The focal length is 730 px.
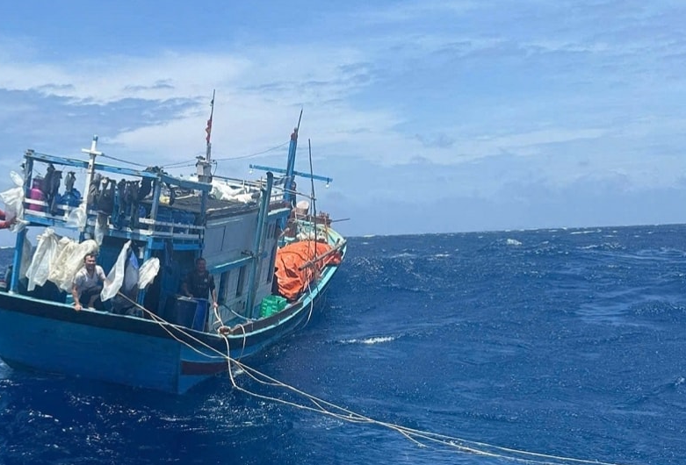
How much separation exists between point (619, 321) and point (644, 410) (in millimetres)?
10209

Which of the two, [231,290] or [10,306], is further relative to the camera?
[231,290]

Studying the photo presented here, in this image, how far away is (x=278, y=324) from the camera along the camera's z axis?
18.3 metres

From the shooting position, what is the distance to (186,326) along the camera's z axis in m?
13.8

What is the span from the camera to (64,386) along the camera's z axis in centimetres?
1404

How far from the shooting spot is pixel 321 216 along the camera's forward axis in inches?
1268

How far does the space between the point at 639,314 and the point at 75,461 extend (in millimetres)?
20381

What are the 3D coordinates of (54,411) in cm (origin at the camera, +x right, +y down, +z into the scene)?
(-526, 325, 1273)

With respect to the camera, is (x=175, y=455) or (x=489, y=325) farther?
(x=489, y=325)

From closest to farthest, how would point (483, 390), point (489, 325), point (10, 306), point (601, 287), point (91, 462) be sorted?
point (91, 462) < point (10, 306) < point (483, 390) < point (489, 325) < point (601, 287)

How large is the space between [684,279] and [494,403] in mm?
24147

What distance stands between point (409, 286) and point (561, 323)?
10.7m

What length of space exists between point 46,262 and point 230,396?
178 inches

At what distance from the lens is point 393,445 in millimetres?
11838

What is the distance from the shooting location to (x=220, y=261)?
16.5 metres

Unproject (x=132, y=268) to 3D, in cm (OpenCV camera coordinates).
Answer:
(-402, 69, 1362)

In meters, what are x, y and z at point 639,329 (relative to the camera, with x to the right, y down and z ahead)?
(8.90, 2.96, 22.74)

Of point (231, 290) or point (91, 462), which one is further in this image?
point (231, 290)

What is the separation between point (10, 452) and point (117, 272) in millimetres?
3711

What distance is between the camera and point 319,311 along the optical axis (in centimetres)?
2471

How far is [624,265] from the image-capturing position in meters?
42.5

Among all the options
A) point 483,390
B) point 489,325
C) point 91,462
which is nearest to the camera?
point 91,462

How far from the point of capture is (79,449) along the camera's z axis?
1114 cm
